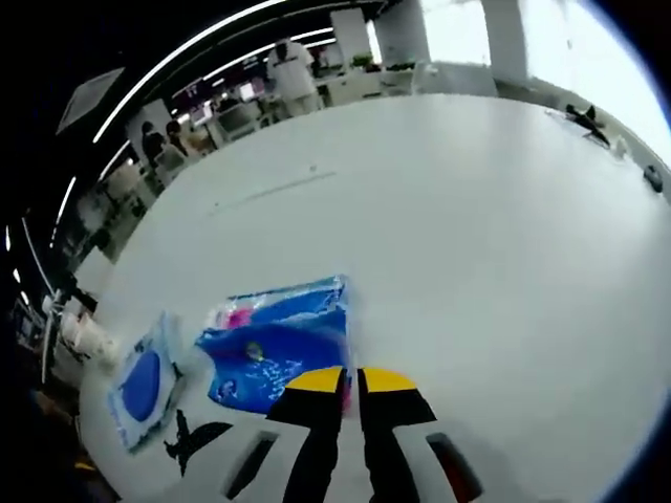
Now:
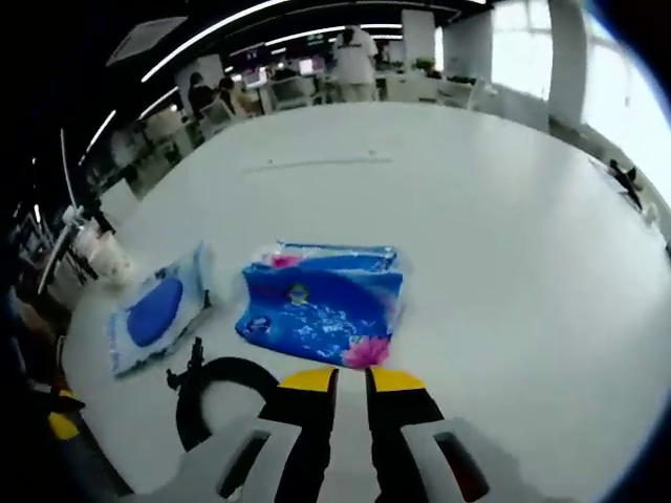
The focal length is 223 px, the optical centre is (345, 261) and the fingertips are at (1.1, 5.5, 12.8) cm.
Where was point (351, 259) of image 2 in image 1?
[300, 300]
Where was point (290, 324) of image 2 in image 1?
[254, 383]
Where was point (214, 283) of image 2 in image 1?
[184, 349]
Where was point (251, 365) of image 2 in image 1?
[229, 427]
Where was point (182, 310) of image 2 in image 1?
[163, 383]
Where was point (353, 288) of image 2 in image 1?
[302, 335]
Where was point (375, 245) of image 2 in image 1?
[323, 279]
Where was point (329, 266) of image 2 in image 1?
[277, 315]
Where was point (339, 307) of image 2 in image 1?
[294, 357]
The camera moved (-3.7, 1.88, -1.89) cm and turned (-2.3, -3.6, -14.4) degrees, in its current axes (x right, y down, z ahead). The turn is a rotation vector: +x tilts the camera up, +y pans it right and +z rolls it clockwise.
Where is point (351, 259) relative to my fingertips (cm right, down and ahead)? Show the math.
Same point in image 1: (300, 300)
Lens distortion: small
Corrected for the turn = (300, 300) rotated by (2.3, 3.6, 14.4) degrees = (307, 280)
Disparity in x = 307 − 351 = -44 px
Pixels from centre = 307 − 345 = -38 px
Depth = (focal length × move right − pixels from centre × move ahead) ÷ disparity = (223 × (-3.7) − (-38) × (-1.89)) ÷ (-44) = (-825.1 − 71.82) ÷ (-44) = -896.92 ÷ (-44) = 20.4 cm
Right of the camera = (x − centre x) × depth ÷ focal length = (351 − 345) × 20.4 ÷ 223 = 0.5 cm
Down from the camera = (y − centre y) × depth ÷ focal length = (259 − 261) × 20.4 ÷ 223 = -0.2 cm
From the fingertips = (right, down, depth) − fingertips = (0.5, -0.2, 20.4) − (1.1, 5.5, 12.8) = (-0.6, -5.7, 7.6) cm
Between the fingers? no
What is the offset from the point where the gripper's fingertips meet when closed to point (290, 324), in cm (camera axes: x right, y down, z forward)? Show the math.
Same point in image 1: (254, 383)
Lens distortion: too large to triangulate
Depth ≈ 16.9 cm
Right of the camera ≈ -4.4 cm
Down from the camera ≈ 5.0 cm
From the fingertips = (right, down, depth) − fingertips = (-4.4, 5.0, 16.9) − (1.1, 5.5, 12.8) = (-5.5, -0.5, 4.1) cm
Between the fingers? no
